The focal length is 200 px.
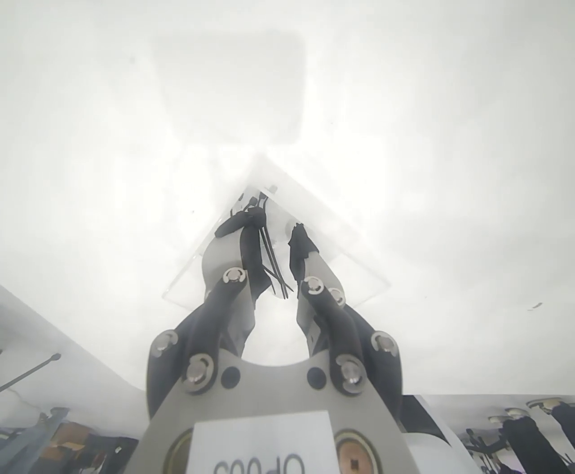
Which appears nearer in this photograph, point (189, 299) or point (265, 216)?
point (265, 216)

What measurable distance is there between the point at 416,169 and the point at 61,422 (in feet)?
16.503

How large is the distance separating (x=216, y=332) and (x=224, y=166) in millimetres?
91

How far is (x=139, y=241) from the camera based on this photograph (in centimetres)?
15.3

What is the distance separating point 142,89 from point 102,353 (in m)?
0.313

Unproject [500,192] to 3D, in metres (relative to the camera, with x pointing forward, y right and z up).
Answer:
(0.124, 0.138, 0.026)

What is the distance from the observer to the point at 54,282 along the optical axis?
18.3cm

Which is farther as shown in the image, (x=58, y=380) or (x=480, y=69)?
(x=58, y=380)

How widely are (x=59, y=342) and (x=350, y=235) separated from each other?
8.234 ft

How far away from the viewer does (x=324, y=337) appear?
73 millimetres

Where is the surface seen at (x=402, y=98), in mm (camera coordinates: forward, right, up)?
(99, 63, 68)

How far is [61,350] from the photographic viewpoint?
1.708 metres

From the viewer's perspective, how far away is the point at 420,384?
0.274 meters

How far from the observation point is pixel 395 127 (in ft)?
0.349

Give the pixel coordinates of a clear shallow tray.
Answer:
[354,269]

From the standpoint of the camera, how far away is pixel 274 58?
93 mm

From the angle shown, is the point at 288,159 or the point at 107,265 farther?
the point at 107,265

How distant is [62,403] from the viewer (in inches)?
95.68
